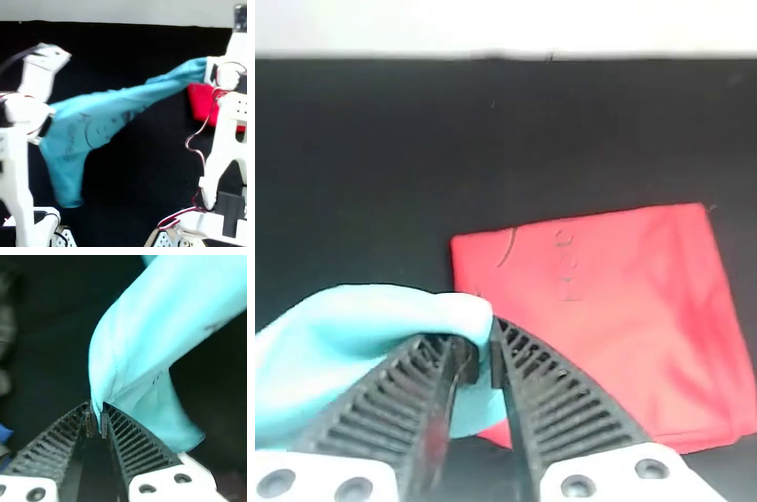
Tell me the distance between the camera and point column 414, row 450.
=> approximately 8.2 cm
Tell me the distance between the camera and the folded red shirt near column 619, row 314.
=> approximately 29.3 cm
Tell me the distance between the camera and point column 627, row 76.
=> approximately 39.0 cm
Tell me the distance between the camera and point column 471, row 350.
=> approximately 12.5 cm
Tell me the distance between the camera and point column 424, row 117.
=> approximately 36.3 cm
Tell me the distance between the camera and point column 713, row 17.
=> approximately 36.9 cm
